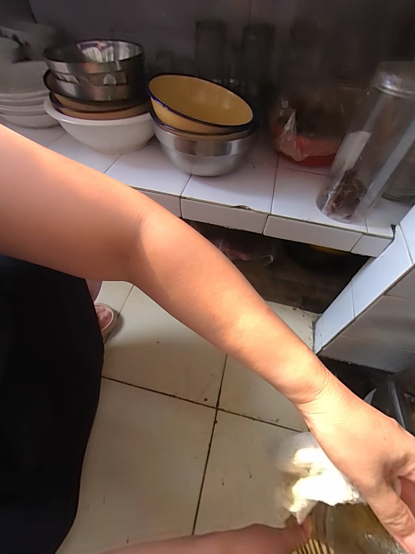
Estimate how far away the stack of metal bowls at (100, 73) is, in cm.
42.2
